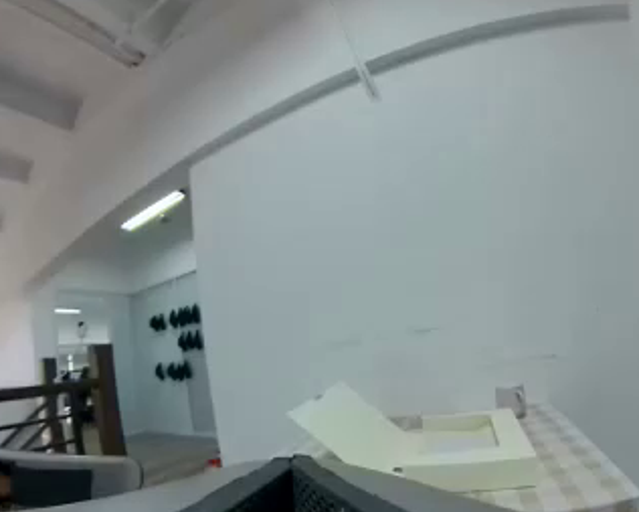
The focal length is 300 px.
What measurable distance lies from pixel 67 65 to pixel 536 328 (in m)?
3.688

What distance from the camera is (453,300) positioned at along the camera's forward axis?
967 mm

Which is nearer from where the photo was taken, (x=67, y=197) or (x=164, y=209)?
(x=67, y=197)

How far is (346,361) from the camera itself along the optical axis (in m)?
1.068

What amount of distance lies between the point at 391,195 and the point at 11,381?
5175 mm

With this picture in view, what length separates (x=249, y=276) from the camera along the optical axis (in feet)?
4.327

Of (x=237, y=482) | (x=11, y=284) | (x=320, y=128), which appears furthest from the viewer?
(x=11, y=284)

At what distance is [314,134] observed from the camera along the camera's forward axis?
131.7cm

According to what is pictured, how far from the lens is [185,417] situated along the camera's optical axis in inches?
145.01

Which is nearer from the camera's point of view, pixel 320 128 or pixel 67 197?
pixel 320 128

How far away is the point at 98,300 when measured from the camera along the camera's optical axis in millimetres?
4006

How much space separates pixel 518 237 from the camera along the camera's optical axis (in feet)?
3.021

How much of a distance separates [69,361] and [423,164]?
4991 millimetres

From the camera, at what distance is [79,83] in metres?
2.288

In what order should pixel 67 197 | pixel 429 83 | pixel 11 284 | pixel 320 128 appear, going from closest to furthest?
1. pixel 429 83
2. pixel 320 128
3. pixel 67 197
4. pixel 11 284

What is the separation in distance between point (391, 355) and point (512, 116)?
3.131ft

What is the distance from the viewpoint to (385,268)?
108.2 centimetres

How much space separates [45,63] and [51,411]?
10.887 ft

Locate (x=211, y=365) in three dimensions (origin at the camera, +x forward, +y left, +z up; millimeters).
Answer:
(1322, 512, -512)

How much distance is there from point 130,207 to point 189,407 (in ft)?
10.508

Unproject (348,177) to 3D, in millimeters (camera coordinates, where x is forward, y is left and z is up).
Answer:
(1211, -116, 311)

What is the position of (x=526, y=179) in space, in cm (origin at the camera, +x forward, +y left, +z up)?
(94.2, -69.1, 27.4)

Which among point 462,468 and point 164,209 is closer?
point 462,468
